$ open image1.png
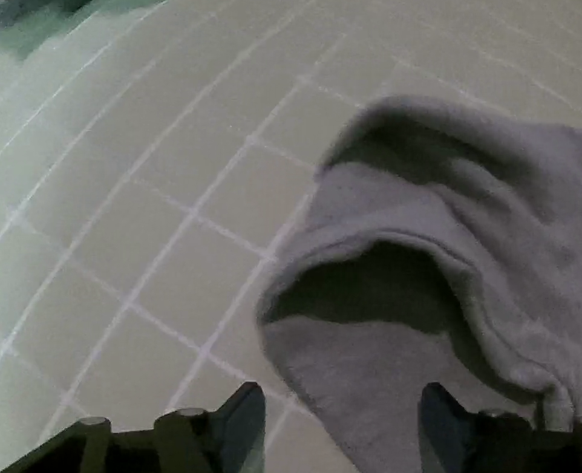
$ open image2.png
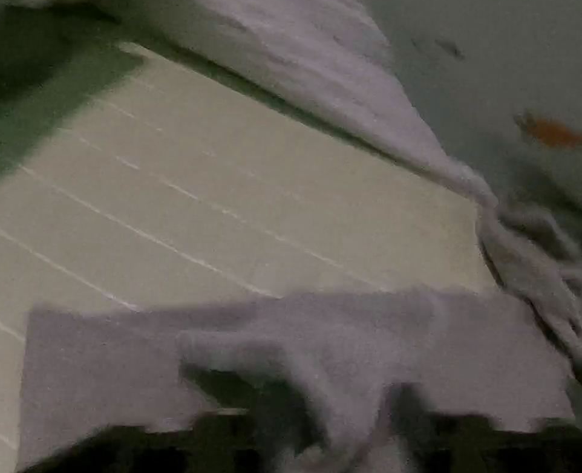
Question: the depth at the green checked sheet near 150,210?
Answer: Depth: 10.7 inches.

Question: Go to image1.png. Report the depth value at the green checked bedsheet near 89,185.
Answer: Around 7.6 inches.

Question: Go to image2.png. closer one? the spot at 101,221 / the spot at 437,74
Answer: the spot at 101,221

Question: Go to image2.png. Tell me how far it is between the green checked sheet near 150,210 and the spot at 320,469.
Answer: About 7.0 inches, straight-line.

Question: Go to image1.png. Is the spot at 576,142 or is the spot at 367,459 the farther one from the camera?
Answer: The farther one is the spot at 576,142.

